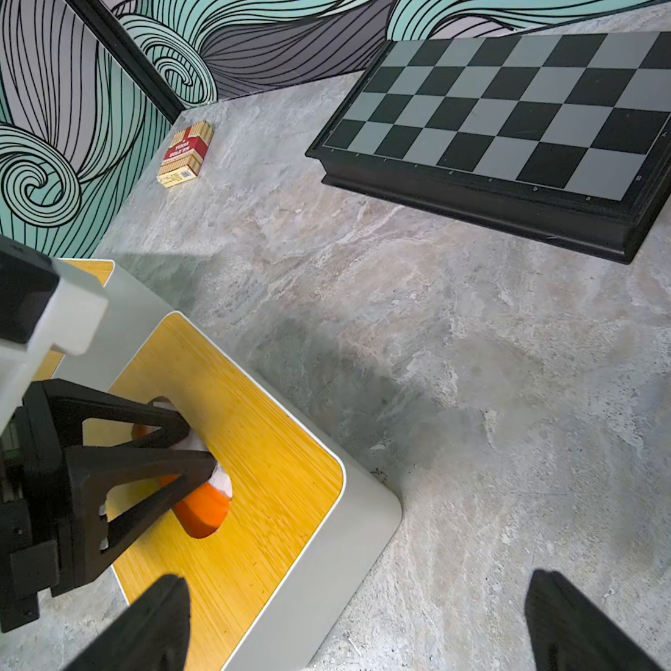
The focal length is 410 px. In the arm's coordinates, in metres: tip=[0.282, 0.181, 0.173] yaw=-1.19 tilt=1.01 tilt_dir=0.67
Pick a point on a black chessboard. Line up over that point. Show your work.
Black chessboard: pixel (538, 137)
Spot straight below the gripper: (481, 594)
Offset right in the image ~ 0.084 m
Offset up in the image ~ 0.274 m
Image right, in the arm's axes = (cos(yaw), sin(yaw)) = (cos(-1.19), sin(-1.19)) = (0.372, -0.928)
Image up, in the arm's axes = (-sin(yaw), cos(yaw)) = (0.928, 0.372)
Move = offset right * image right + offset up * image up = 0.084 * (0.372, -0.928) + 0.274 * (0.928, 0.372) = (0.286, 0.024) m
Target = tip + move = (0.282, 0.181) + (0.286, 0.024) = (0.568, 0.205) m
Distance to move = sqrt(0.286**2 + 0.024**2) = 0.287 m
Lined up before the move (within 0.02 m)? 0.287 >= 0.02, so no
